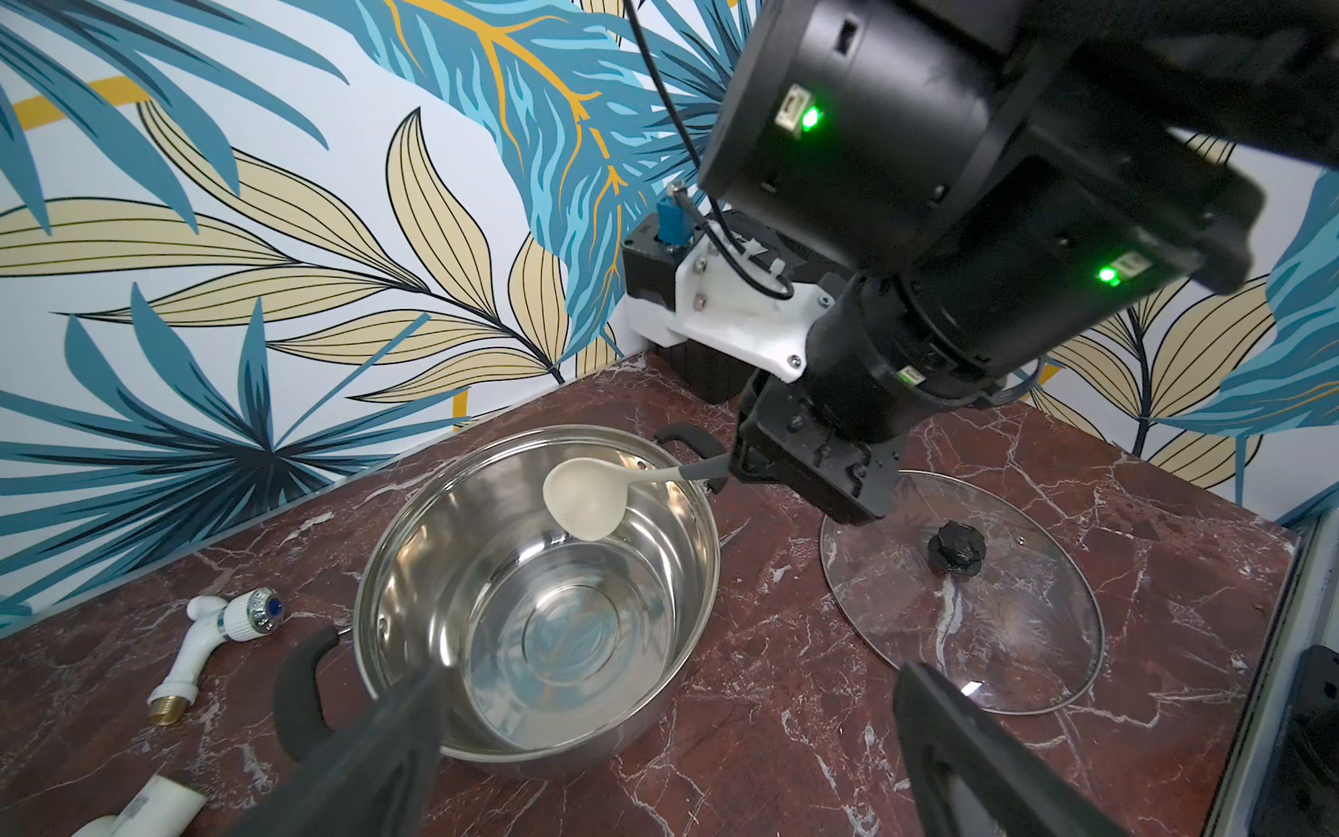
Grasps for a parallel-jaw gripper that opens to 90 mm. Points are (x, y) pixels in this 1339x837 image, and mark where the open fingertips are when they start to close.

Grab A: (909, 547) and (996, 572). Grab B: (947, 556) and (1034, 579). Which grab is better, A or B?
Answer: A

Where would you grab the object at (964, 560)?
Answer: [[918, 551], [986, 566]]

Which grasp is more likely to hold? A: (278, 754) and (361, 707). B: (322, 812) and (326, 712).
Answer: A

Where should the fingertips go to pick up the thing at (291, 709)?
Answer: [[273, 732], [361, 684]]

